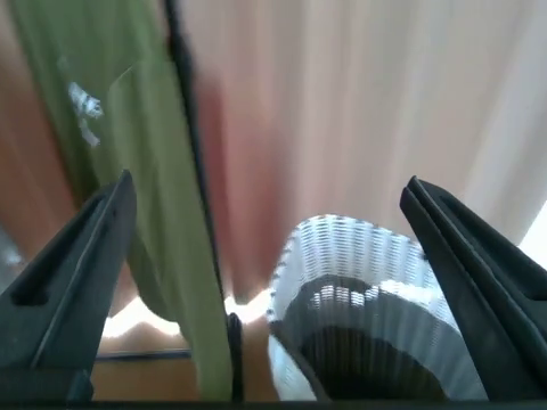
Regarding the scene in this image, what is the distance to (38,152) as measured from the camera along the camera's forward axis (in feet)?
2.22

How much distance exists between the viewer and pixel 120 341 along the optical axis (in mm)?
960

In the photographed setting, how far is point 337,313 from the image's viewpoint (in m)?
0.77

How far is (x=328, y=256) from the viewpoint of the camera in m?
0.72

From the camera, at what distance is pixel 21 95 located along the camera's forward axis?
597 millimetres
